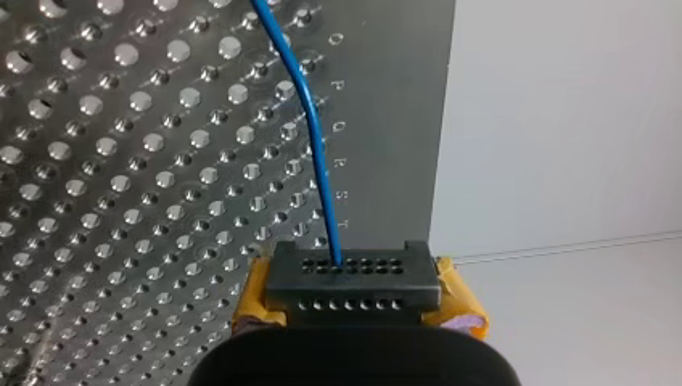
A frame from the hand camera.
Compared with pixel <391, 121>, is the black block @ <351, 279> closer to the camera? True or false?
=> true
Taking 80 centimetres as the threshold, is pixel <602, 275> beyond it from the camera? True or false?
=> true
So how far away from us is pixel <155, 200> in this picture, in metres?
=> around 0.234 metres
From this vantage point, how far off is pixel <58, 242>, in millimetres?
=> around 241 millimetres
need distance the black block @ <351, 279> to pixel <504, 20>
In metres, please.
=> around 0.601 metres
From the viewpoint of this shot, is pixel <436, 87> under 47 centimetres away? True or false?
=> true
